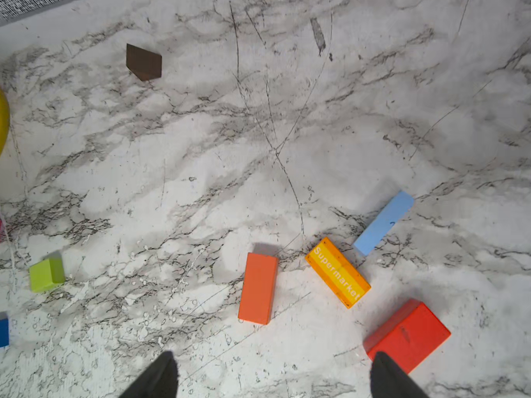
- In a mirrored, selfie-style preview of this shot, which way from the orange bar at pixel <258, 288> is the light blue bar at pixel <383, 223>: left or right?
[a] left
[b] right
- a
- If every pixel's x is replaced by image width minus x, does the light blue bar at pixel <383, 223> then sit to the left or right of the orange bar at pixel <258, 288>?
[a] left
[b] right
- a
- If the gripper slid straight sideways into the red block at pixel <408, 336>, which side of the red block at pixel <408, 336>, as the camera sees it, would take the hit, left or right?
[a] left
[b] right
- a
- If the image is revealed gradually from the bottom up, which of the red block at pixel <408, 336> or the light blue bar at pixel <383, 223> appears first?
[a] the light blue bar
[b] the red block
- b
